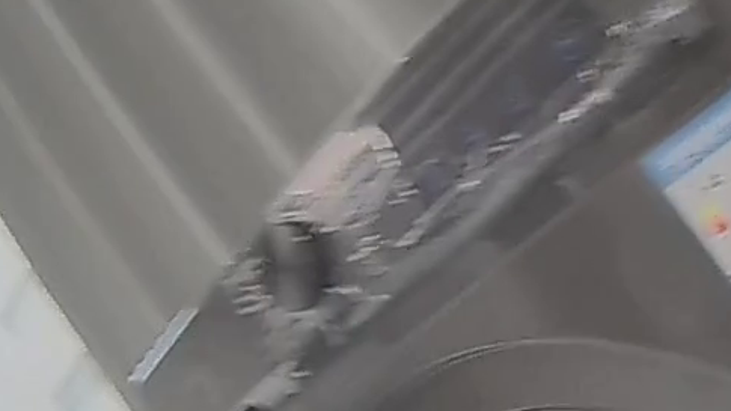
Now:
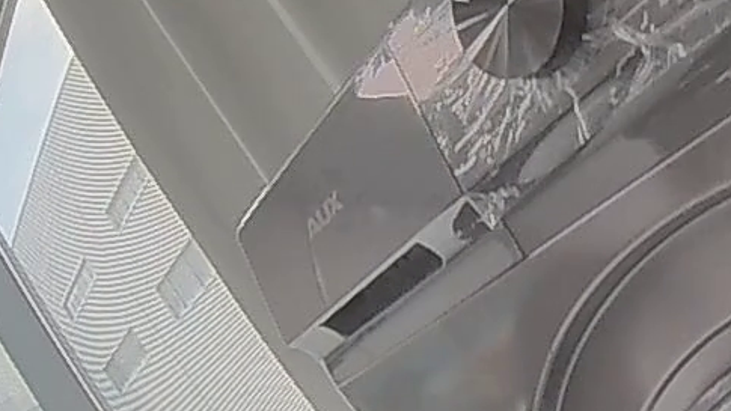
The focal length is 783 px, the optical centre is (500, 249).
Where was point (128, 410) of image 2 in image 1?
out of view
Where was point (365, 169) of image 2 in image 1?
[216, 351]
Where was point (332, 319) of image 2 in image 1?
out of view
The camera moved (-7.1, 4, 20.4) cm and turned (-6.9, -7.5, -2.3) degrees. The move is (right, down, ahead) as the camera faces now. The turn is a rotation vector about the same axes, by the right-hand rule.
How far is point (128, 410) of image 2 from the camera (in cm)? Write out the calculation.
Same point in image 1: out of view, so can't triangulate
Depth by eye ≈ 232.2 cm
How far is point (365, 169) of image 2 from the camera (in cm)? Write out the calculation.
Same point in image 1: (216, 351)
Lens distortion: too large to triangulate
Depth by eye ≈ 38.7 cm
